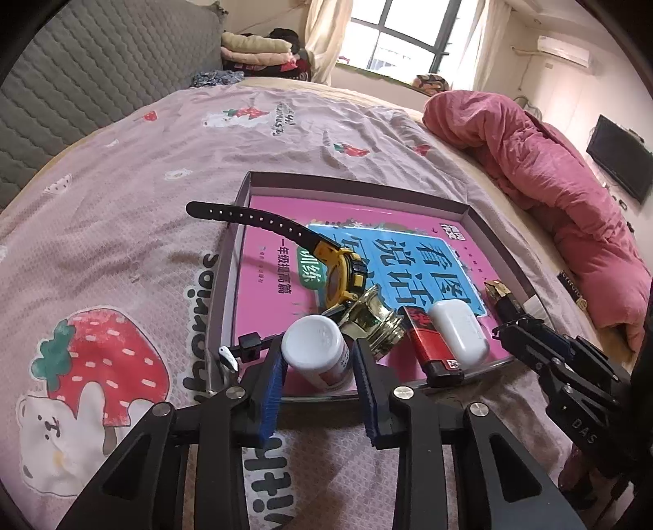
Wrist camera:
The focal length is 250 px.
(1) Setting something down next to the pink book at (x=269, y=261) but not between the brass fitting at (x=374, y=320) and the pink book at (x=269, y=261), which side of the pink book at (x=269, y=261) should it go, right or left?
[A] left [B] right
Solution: [A] left
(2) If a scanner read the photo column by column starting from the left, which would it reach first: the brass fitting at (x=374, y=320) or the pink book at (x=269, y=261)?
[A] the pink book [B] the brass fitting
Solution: [A] the pink book
